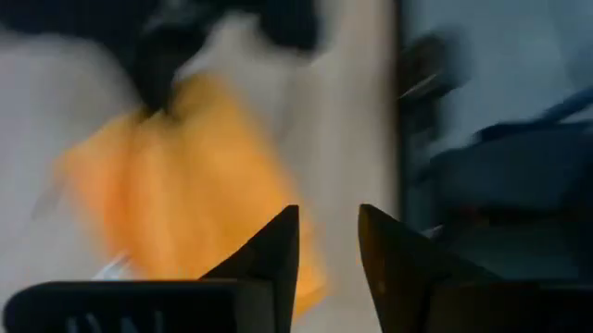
lateral correction for the orange cloth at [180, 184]: left
end effector advance needed to reach the orange cloth: 3.5 inches
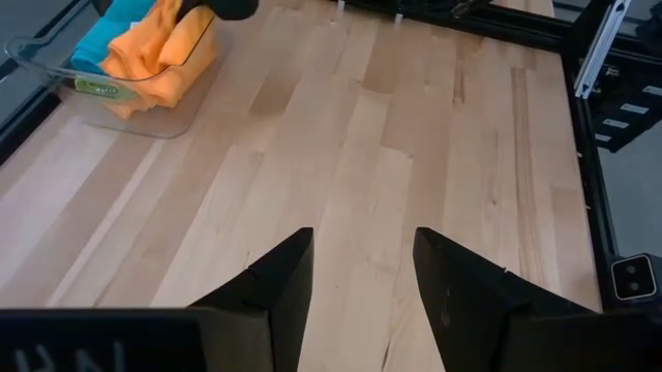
lateral correction for the orange towel at [163, 52]: left
end effector advance needed to reach the teal towel at [86, 62]: 12.5 inches
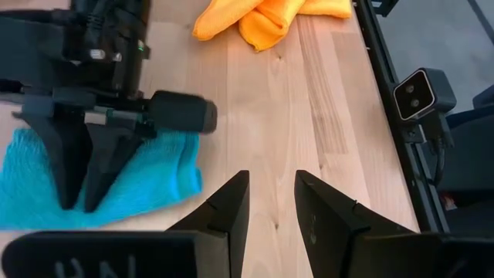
lateral correction for the teal-blue towel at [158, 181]: left
end effector advance needed to reach the teal-blue towel: 4.1 inches
